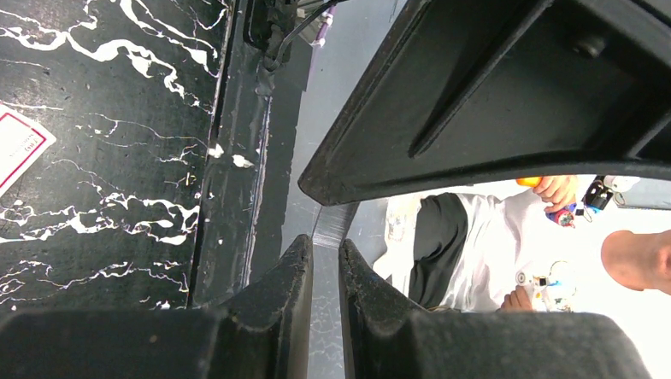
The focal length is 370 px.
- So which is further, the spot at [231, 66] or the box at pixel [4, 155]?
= spot at [231, 66]
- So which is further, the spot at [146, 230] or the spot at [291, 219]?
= spot at [291, 219]
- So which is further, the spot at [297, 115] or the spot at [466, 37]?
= spot at [297, 115]
